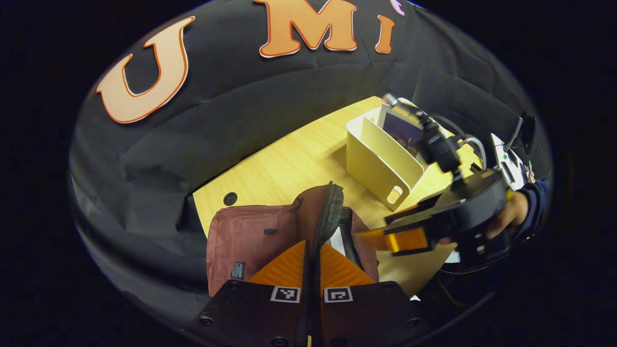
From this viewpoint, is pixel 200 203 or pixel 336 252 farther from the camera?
pixel 200 203

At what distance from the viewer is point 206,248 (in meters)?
0.290

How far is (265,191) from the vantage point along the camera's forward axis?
51.5 cm

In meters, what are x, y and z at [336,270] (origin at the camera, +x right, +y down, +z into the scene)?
(0.019, 0.073, 0.088)

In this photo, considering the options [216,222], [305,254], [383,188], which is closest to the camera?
[305,254]

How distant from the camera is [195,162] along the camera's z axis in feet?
1.436

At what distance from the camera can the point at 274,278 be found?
0.077 m

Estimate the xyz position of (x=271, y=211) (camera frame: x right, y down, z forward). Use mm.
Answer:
(-90, 103, 375)

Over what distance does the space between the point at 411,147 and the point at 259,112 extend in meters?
0.483

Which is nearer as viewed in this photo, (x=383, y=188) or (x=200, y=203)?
(x=383, y=188)

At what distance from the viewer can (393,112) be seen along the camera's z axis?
373mm

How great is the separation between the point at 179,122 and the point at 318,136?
20.64 inches

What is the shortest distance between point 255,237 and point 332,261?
0.948 ft

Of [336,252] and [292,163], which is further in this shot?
[292,163]

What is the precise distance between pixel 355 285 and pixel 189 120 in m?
0.491

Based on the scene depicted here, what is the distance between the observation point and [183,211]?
451 mm

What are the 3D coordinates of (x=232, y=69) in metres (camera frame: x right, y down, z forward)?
(-0.187, -0.298, 0.288)

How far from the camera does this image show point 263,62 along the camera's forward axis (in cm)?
31.9

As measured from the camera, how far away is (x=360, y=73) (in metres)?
0.567

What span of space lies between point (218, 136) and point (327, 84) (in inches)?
17.91

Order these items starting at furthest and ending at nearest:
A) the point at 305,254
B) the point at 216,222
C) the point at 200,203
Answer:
the point at 200,203, the point at 216,222, the point at 305,254

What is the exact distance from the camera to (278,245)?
0.324 m

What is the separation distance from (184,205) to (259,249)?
402 mm
